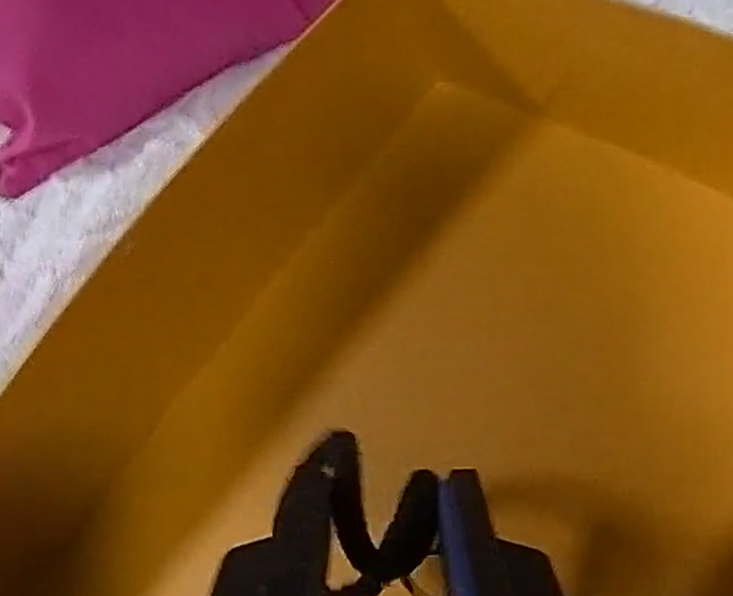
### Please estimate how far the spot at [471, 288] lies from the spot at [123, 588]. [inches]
5.6 in

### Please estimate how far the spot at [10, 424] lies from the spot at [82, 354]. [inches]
1.2 in

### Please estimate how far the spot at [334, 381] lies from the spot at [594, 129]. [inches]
4.4 in

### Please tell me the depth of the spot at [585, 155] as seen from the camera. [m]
0.213 m

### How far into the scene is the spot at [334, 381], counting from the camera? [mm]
206 mm

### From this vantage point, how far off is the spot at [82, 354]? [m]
0.187 m

